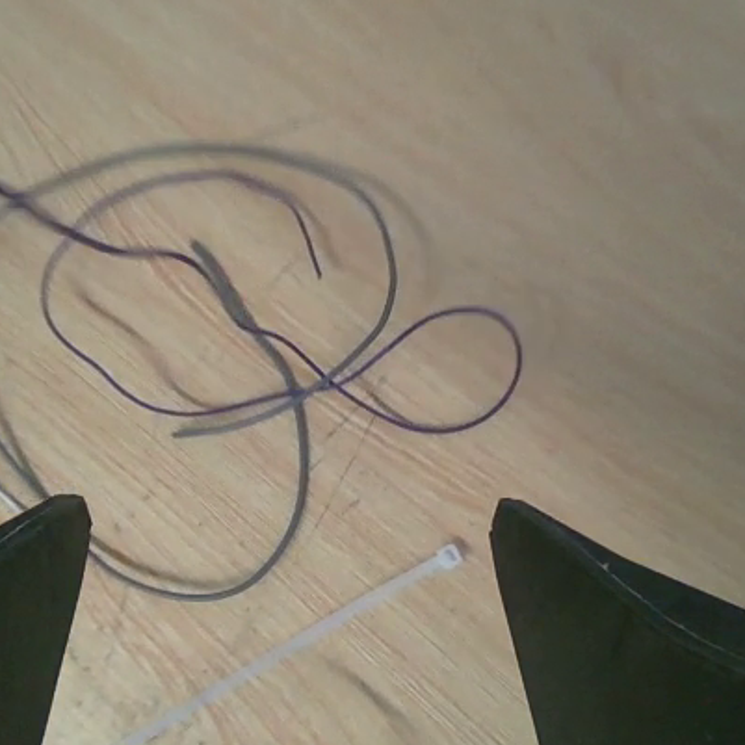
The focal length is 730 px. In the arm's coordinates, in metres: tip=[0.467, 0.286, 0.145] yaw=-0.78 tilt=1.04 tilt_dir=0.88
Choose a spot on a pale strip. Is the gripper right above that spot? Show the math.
Pale strip: at (448, 558)
Spot straight below the gripper: (348, 530)
Gap right in the picture ≈ 0.037 m
Gap up in the picture ≈ -0.010 m
Picture right, in the arm's axes = (cos(yaw), sin(yaw)) = (cos(-0.78), sin(-0.78)) = (0.711, -0.703)
Picture up, in the arm's axes = (-sin(yaw), cos(yaw)) = (0.703, 0.711)
Move = gap right × picture right + gap up × picture up = 0.037 × (0.711, -0.703) + (-0.010) × (0.703, 0.711) = (0.019, -0.033) m
Target = tip + move = (0.467, 0.286) + (0.019, -0.033) = (0.486, 0.253) m
Distance to move = √(0.019² + (-0.033)²) = 0.038 m
Lined up (within 0.02 m)? 0.038 ≥ 0.02, so no
